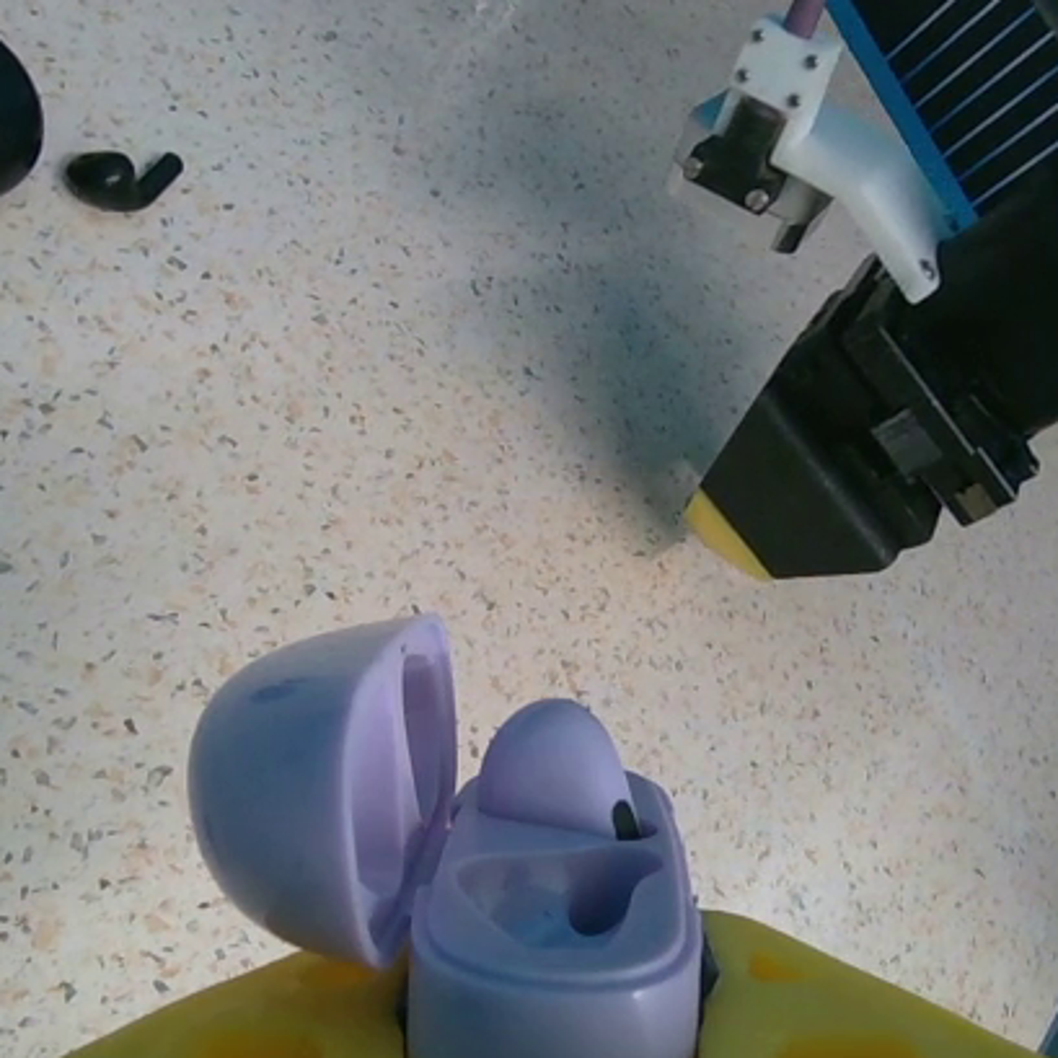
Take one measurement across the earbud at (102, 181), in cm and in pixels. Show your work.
Actual size ≈ 2.7 cm
Edge pixels: (65, 181), (172, 181)
Size in pixels = 172 − 65 = 107 px
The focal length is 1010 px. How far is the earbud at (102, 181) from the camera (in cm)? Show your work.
Distance from the camera = focal length × actual size / size in pixels = 1010 × 2.7 / 107 = 25.5 cm
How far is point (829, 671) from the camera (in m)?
0.36
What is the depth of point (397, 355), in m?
0.29
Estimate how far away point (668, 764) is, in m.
0.30
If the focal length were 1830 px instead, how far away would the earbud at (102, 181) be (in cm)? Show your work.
Distance from the camera = focal length × actual size / size in pixels = 1830 × 2.7 / 107 = 46.2 cm
